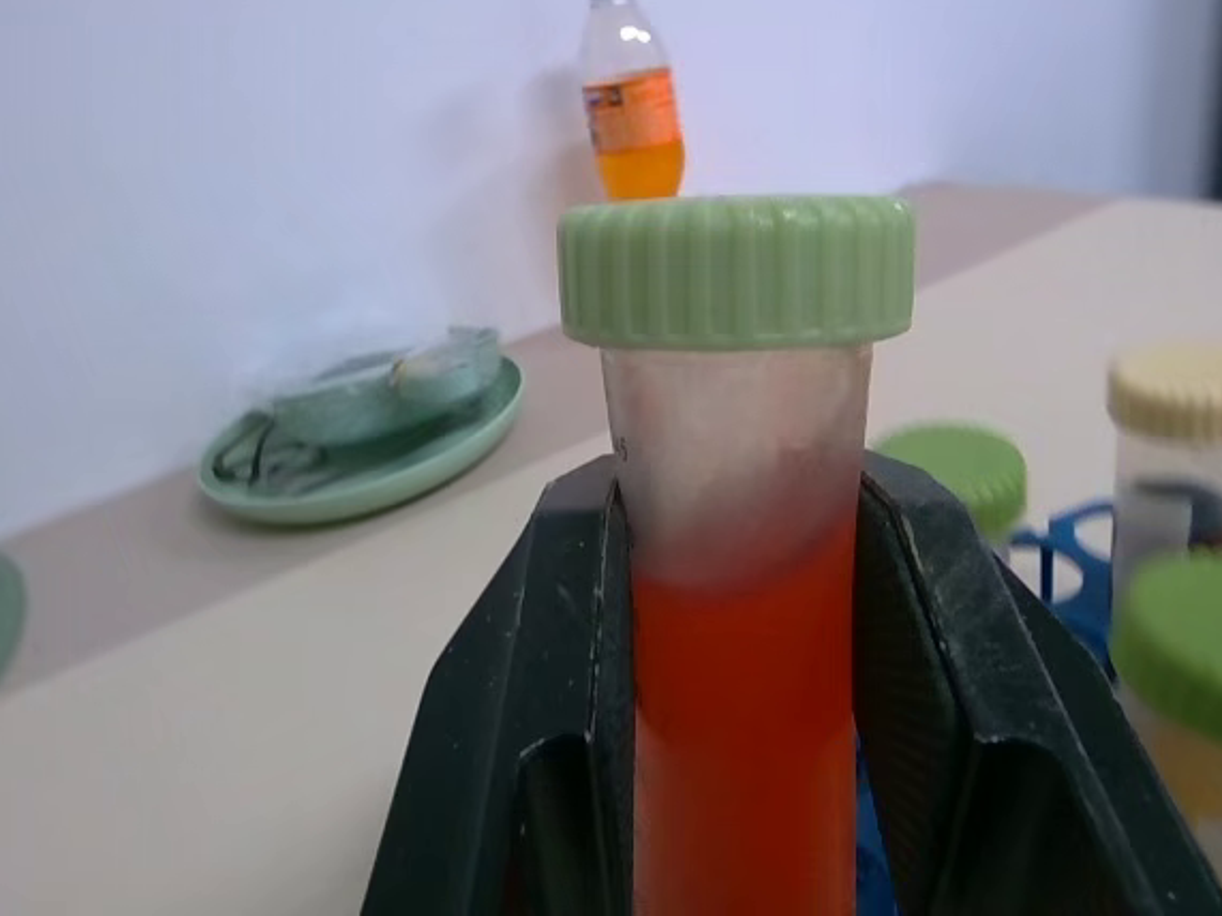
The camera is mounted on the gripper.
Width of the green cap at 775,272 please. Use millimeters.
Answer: About 12 mm, judging by the image.
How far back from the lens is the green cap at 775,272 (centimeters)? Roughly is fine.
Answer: Its depth is about 7 cm.
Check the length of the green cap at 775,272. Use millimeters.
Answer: Roughly 31 mm at its longest.
